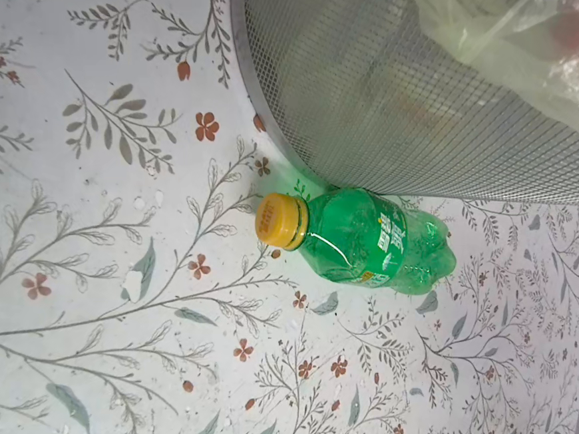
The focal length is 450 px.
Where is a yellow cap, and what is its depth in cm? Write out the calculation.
Pixel: (281, 214)
Edges: (256, 215), (307, 226)
Apparent size = √((307 - 256)² + (226 - 215)²) = 52 px
Real size ≈ 3.2 cm
Depth = focal length · real size / apparent size = 450 · 3.2 / 52 = 27.7 cm
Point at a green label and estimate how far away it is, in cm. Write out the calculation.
Pixel: (387, 255)
Edges: (373, 286), (394, 204)
Apparent size = √((394 - 373)² + (286 - 204)²) = 85 px
Real size ≈ 5.3 cm
Depth = focal length · real size / apparent size = 450 · 5.3 / 85 = 28.1 cm
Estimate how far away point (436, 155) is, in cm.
21.8
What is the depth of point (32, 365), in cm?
22.1
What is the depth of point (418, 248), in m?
0.310
